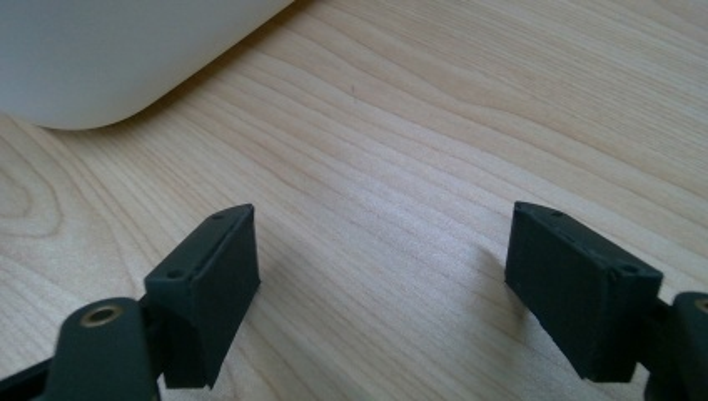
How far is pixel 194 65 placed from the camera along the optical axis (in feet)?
0.459

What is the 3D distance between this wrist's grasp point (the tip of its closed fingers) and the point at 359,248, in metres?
0.012

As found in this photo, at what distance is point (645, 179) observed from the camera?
5.11 inches

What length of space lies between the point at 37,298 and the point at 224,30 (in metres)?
0.110

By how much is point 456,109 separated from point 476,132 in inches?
0.51

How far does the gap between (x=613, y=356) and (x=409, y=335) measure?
0.051 m

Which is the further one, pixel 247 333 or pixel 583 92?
pixel 583 92

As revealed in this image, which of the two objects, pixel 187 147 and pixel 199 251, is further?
pixel 187 147

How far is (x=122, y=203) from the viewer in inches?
4.92

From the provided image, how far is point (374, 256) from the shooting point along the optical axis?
11.6 cm

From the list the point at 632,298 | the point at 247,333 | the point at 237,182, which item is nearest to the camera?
the point at 632,298

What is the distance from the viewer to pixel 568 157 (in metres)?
0.134

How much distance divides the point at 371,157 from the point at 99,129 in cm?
10.6

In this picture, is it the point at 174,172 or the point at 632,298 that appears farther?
the point at 174,172

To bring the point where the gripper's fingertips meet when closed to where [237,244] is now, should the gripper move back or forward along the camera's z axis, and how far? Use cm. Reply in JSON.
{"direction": "back", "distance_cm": 3.2}

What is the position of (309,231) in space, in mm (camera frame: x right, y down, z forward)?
(-14, 10, 120)

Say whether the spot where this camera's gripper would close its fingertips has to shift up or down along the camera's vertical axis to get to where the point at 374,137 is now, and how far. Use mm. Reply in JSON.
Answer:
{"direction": "up", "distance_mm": 30}

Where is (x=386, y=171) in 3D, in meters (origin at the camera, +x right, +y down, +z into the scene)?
(0.012, -0.010, 0.131)

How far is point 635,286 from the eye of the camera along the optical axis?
0.061 meters

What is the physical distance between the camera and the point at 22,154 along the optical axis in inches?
5.27

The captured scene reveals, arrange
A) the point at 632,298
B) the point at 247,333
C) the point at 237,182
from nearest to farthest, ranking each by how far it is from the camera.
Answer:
1. the point at 632,298
2. the point at 247,333
3. the point at 237,182

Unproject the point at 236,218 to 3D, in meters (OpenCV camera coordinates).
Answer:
(-0.027, 0.004, 0.084)

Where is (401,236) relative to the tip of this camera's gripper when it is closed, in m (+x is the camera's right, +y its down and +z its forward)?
(0.007, 0.005, 0.007)

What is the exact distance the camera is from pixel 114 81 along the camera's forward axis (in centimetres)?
12.1

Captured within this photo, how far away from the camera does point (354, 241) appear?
119 millimetres

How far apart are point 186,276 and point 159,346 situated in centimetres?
1.3

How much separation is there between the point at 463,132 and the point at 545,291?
0.246ft
